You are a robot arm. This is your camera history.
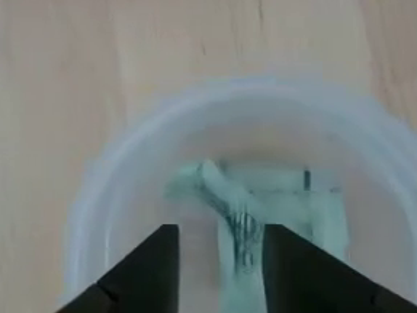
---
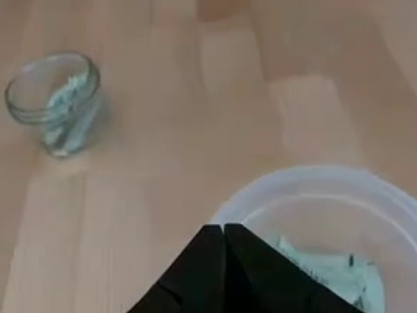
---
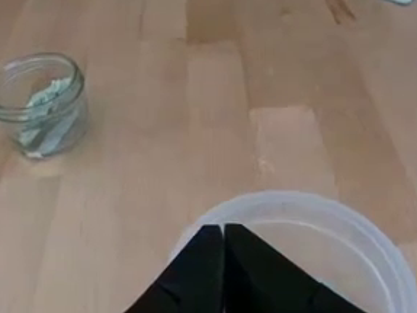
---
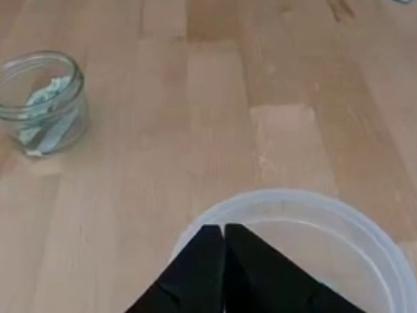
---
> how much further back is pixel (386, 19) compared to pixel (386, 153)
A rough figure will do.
5 inches.
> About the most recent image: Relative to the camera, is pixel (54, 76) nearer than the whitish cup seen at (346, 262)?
No.
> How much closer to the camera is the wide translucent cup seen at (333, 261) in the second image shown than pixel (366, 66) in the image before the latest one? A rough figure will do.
6 inches.
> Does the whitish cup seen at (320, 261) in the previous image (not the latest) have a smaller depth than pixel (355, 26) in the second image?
Yes.
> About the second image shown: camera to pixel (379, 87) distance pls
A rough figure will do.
14 inches.
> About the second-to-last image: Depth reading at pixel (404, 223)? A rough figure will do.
11 inches.
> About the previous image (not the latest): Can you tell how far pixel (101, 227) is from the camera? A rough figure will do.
12 inches.
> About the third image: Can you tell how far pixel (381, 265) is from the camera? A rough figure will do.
8 inches.
